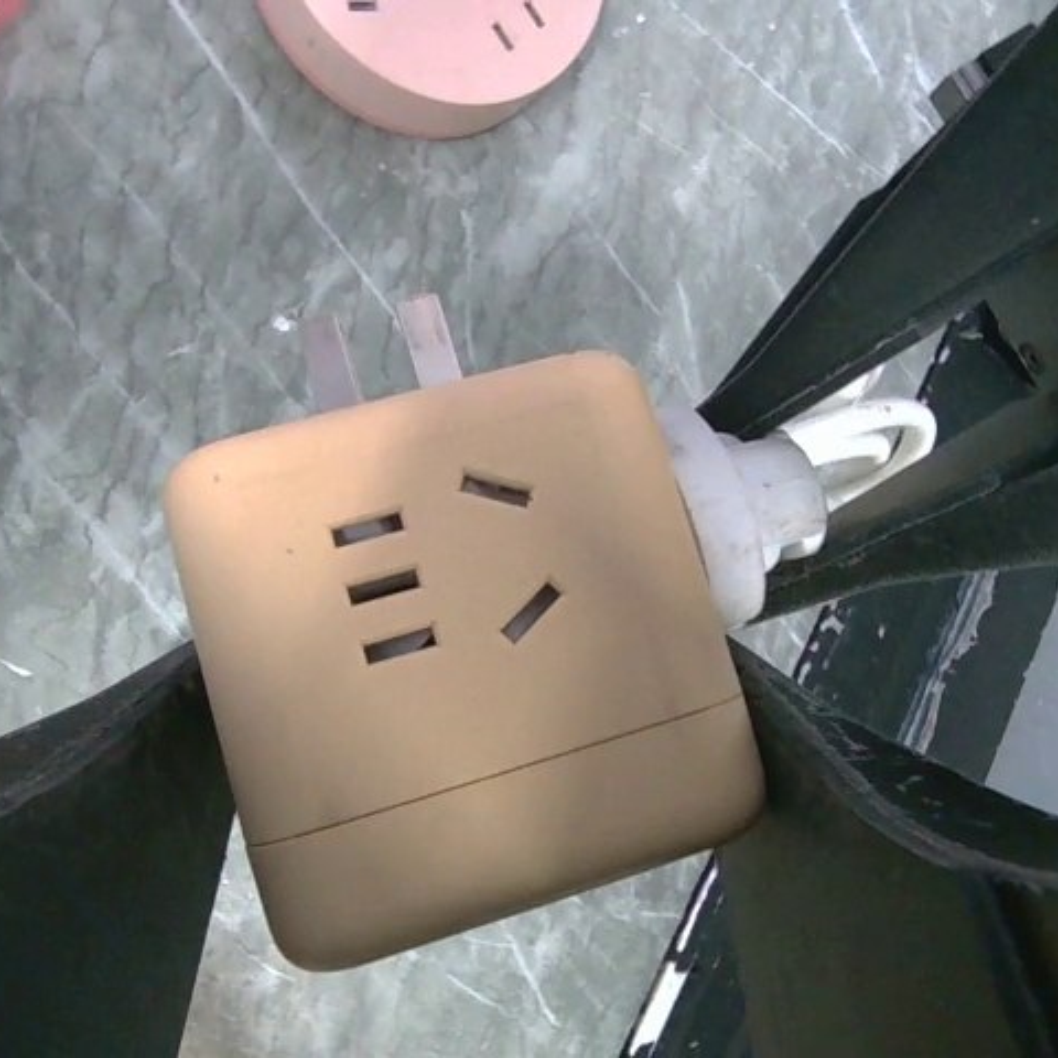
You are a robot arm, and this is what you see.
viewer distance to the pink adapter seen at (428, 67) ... 25.4 centimetres
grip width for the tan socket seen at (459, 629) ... 5.4 centimetres
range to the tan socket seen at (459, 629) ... 10.0 centimetres
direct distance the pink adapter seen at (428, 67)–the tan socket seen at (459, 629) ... 20.6 centimetres
